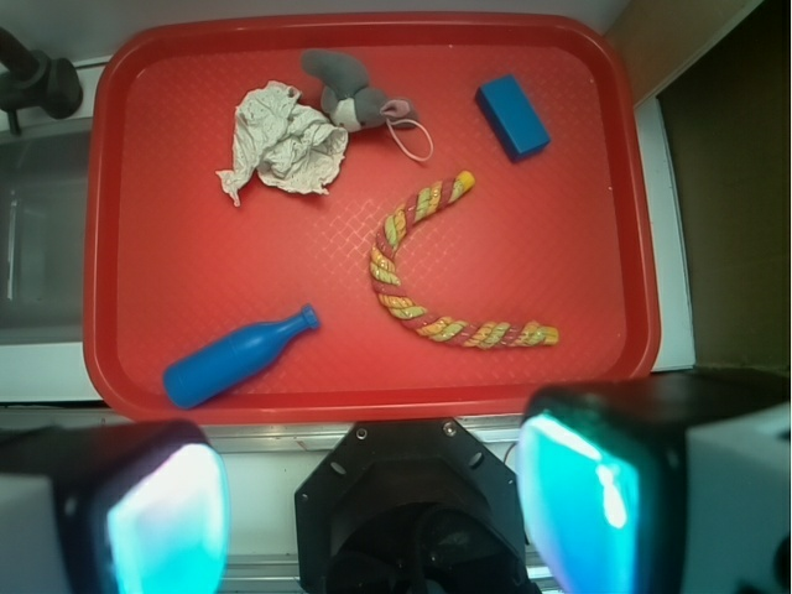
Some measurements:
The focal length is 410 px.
What's the grasp width for the blue bottle at (243, 353)? In inches, please.
Answer:
1.2
Which lies at the greater depth: the tray at (546, 244) or the blue bottle at (243, 353)?
Answer:
tray
What size is the blue bottle at (243, 353) along its longest edge? In inches, please.
Answer:
4.3
